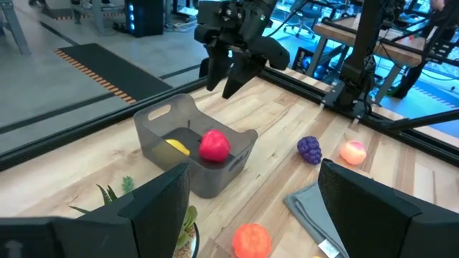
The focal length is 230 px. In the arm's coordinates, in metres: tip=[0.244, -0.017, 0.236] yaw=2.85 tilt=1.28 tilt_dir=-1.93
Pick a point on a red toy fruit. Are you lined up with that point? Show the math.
Red toy fruit: pixel (214, 147)
Where the gripper would land, going straight down: below the image
Error right in the image ≈ 0.003 m
Error up in the image ≈ 0.248 m
Image right, in the arm's axes = (cos(yaw), sin(yaw)) = (cos(2.85), sin(2.85)) = (-0.958, 0.287)
Image up, in the arm's axes = (-sin(yaw), cos(yaw)) = (-0.287, -0.958)
Move = error right · image right + error up · image up = 0.003 · (-0.958, 0.287) + 0.248 · (-0.287, -0.958) = (-0.074, -0.237) m
Goal = tip + move = (0.244, -0.017) + (-0.074, -0.237) = (0.170, -0.254) m
Distance to move = √((-0.074)² + (-0.237)²) = 0.248 m
Lined up (within 0.02 m)? 0.248 ≥ 0.02, so no
